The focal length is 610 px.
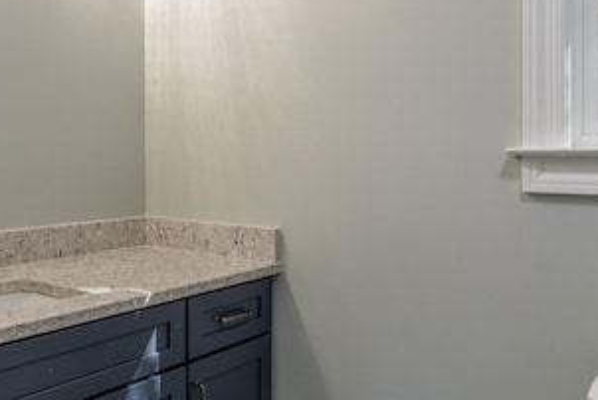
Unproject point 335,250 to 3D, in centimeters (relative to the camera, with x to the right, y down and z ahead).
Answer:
(10, 15, 187)

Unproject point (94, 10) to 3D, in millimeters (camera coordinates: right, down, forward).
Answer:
(-712, -657, 2037)

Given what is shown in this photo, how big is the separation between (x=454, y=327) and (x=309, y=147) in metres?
0.65

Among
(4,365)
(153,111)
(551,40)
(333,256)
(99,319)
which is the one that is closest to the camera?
(4,365)

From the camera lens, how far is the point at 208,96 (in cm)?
209

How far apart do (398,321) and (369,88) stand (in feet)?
2.16

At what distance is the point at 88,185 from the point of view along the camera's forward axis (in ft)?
6.67

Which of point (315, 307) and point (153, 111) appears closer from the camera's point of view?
point (315, 307)

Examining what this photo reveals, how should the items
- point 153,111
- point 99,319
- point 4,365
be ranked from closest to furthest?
point 4,365, point 99,319, point 153,111

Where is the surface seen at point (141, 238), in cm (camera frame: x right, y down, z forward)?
(-59, 15, 223)

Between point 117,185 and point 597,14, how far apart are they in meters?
1.49

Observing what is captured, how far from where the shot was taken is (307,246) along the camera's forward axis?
1.91 m

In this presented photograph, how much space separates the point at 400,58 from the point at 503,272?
62 centimetres

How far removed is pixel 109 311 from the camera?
134cm

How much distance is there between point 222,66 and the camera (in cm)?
206

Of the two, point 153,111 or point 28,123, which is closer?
point 28,123

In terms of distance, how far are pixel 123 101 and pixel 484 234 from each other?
1.29 metres

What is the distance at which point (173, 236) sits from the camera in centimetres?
217

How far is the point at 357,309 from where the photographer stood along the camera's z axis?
1.83m

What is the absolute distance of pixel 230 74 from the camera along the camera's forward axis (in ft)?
6.70

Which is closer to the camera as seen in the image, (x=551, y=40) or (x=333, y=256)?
(x=551, y=40)

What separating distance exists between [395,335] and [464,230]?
350mm

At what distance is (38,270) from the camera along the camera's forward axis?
68.2 inches
